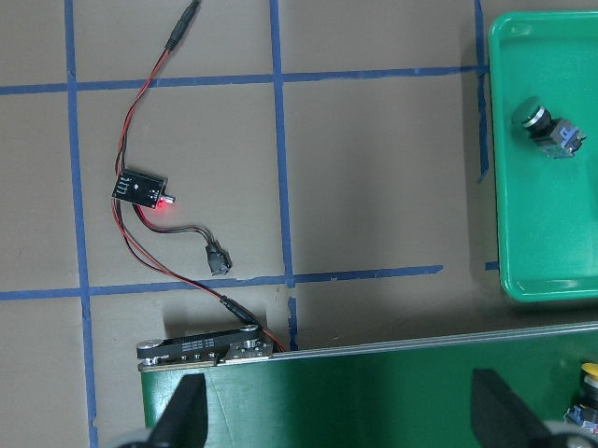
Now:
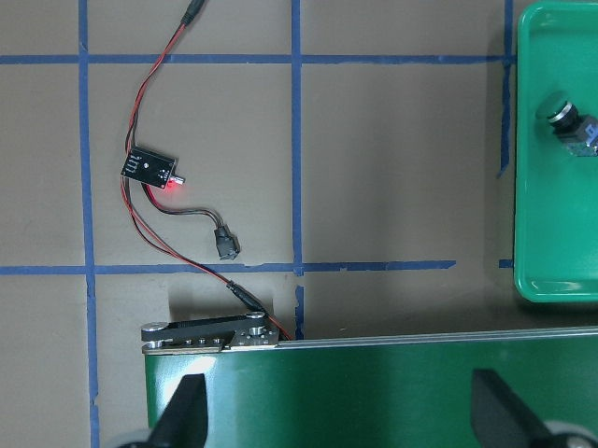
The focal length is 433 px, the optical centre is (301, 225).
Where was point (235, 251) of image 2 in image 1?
[227, 266]
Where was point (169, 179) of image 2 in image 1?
[159, 199]
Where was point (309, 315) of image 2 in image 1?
[302, 325]
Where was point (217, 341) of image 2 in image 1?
[212, 355]
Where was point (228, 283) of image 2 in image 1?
[221, 298]
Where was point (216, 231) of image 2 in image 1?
[207, 248]
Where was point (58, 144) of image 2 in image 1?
[49, 170]
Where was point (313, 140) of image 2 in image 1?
[298, 155]
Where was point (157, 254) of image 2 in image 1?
[150, 273]
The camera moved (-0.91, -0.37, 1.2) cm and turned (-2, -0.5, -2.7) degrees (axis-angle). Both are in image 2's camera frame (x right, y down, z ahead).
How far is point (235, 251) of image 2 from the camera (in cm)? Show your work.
Match in image 1: (227, 266)
Lens distortion: small
With the camera's turn undone = (227, 266) rotated by (2, 0.5, 2.7) degrees = (230, 247)
Shift in x = 230 - 235 = -5 px, too small to triangulate
Depth ≈ 49.2 cm
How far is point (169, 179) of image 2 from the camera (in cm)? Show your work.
Match in image 1: (159, 199)
Lens distortion: small
With the camera's turn undone = (159, 199) rotated by (2, 0.5, 2.7) degrees = (164, 177)
Shift in x = 164 - 169 = -5 px, too small to triangulate
Depth ≈ 48.3 cm
